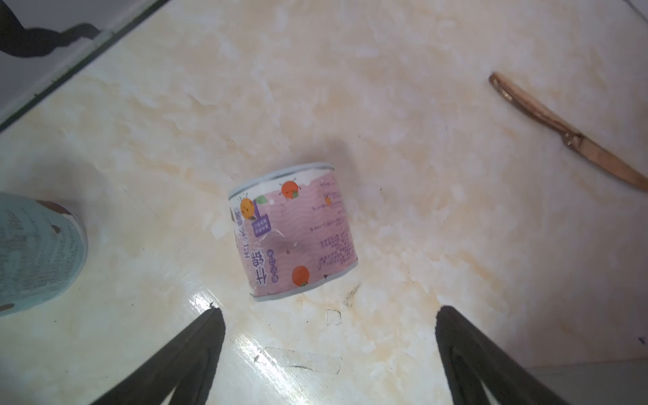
Q: depth from camera for the spot at pixel (95, 137)
A: About 18.5 centimetres from the camera.
Q: The spot at pixel (595, 355) vs the spot at pixel (124, 331): is the first one farther from the camera?
A: yes
Q: Depth estimate for the spot at pixel (407, 271), please.
A: It's roughly 20.1 centimetres from the lens.
Q: Estimate the distance from the camera to the spot at pixel (414, 245).
A: It's about 20.5 centimetres away.
Q: How far away does the spot at pixel (161, 155) sit from the point where this was shot?
A: The depth is 18.9 centimetres.
Q: Estimate depth: the spot at pixel (95, 217).
A: I'd say 17.8 centimetres.
